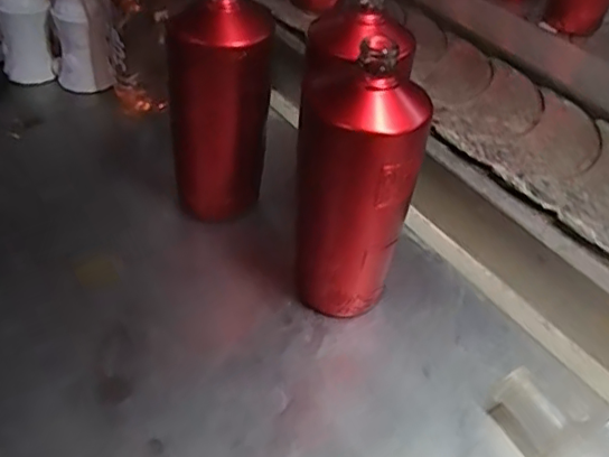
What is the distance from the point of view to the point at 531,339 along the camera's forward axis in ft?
1.698

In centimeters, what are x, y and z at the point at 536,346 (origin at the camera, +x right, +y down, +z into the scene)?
(18.3, 9.2, 51.3)

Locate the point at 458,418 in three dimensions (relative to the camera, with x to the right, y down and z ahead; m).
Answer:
(0.108, 0.133, 0.462)

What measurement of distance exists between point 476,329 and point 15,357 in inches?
13.63

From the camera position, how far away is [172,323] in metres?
0.492

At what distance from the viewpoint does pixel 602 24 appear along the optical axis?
2.951 feet

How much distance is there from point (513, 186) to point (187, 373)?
1.140 ft

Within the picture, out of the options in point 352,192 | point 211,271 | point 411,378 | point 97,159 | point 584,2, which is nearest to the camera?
point 352,192

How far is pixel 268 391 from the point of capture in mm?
463

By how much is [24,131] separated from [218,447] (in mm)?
411

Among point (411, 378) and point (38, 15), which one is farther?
point (38, 15)

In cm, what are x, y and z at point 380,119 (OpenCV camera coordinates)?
(4.8, -7.0, 41.2)

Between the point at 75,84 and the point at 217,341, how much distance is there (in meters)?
0.393

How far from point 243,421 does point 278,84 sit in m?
0.507

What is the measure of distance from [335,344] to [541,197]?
252 millimetres

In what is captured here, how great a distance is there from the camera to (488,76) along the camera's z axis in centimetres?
80.4

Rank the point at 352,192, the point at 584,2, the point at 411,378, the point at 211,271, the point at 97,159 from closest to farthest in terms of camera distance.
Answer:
the point at 352,192
the point at 411,378
the point at 211,271
the point at 97,159
the point at 584,2

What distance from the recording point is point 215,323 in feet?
1.638

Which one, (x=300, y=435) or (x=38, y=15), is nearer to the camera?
(x=300, y=435)

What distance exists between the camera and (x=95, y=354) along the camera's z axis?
0.468 m

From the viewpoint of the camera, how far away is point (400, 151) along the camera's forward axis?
41.8 cm

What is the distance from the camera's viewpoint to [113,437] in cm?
42.0
